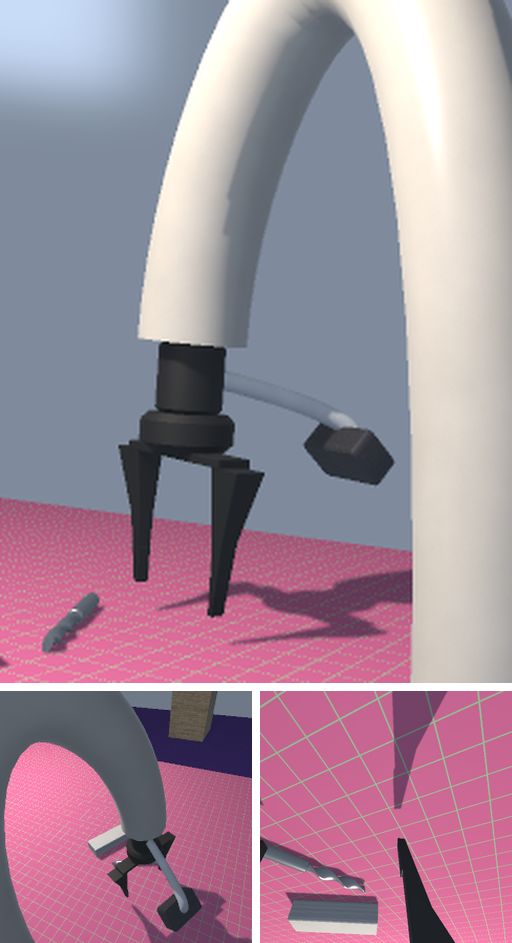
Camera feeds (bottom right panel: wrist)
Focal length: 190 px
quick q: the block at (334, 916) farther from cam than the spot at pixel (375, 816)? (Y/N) Y.
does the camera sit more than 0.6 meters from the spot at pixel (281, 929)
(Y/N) N.
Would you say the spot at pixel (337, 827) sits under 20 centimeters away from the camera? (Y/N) Y.
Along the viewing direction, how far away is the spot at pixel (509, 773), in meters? Roughly 0.126 meters from the viewpoint.
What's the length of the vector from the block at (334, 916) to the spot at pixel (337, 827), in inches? About 5.4 inches apart.
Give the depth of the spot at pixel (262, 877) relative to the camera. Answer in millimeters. Approximately 211 millimeters.
